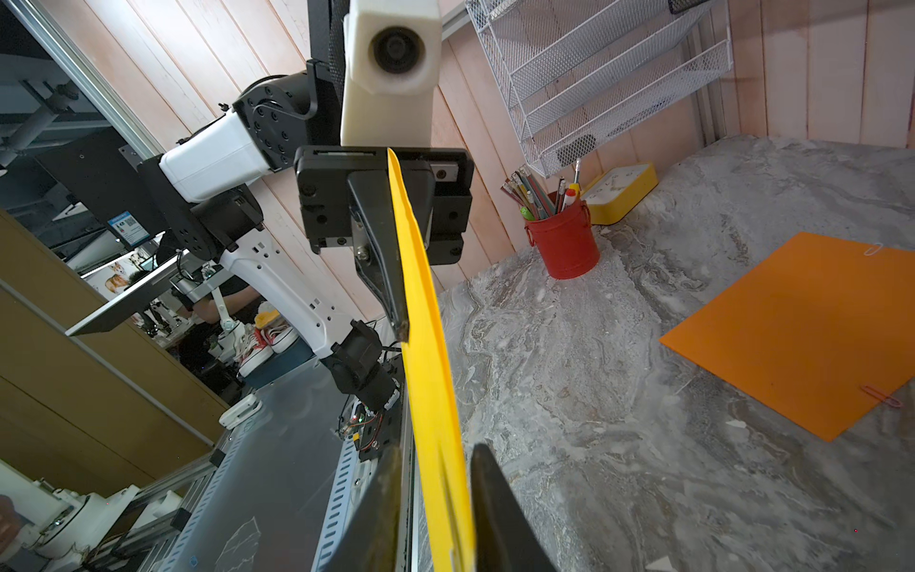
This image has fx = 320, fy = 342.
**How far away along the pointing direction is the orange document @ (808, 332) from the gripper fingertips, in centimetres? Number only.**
19.3

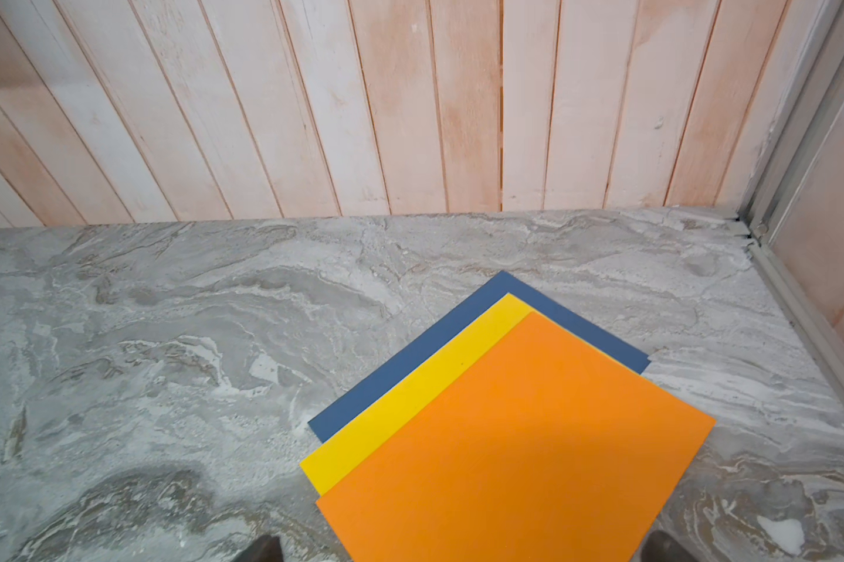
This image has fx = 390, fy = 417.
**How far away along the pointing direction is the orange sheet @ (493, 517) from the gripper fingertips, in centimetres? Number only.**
10.0

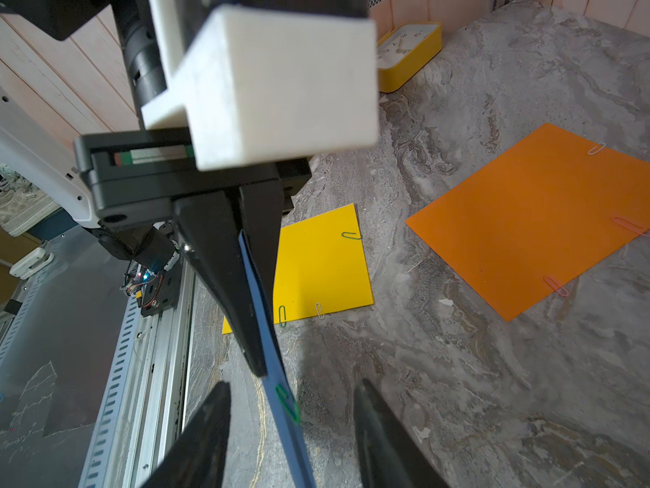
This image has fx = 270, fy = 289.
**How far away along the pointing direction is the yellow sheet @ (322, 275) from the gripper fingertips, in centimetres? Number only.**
24.9

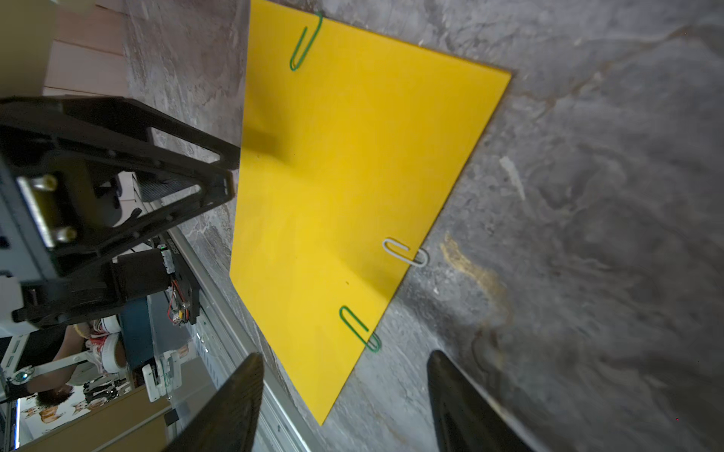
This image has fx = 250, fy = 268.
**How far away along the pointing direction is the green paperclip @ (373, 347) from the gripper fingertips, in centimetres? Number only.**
2.8

